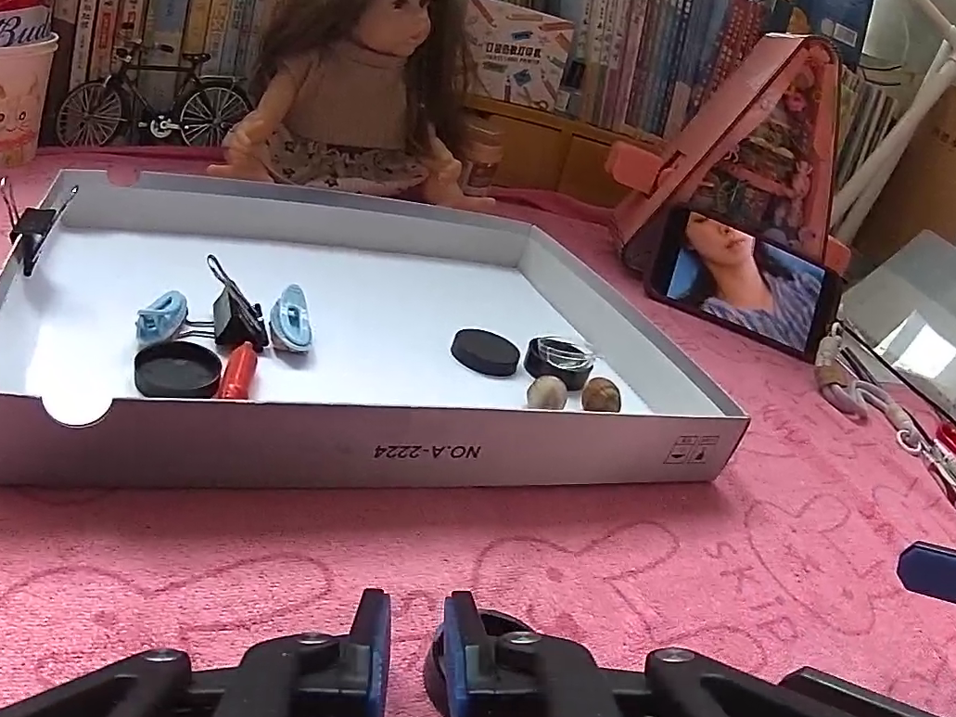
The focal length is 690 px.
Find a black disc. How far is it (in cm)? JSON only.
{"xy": [479, 351], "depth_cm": 32.9}
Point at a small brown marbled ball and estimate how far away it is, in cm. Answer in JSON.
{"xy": [608, 393], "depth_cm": 30.8}
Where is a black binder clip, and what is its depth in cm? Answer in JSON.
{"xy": [31, 225], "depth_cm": 25.8}
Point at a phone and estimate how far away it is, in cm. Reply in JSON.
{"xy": [716, 272], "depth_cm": 49.7}
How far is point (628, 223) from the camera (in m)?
0.55
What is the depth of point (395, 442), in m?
0.22
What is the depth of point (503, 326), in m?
0.38
